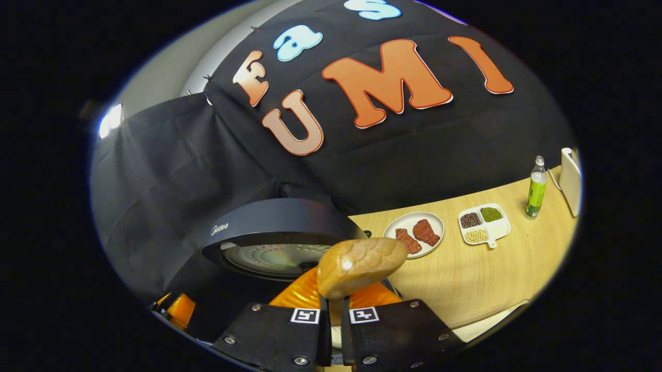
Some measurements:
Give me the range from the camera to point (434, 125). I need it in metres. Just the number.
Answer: 0.451
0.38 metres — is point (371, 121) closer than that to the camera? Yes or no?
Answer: No.
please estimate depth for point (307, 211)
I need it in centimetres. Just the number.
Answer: 14.0
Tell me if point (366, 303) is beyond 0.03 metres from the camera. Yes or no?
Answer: Yes.
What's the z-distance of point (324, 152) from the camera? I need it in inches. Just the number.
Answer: 28.2
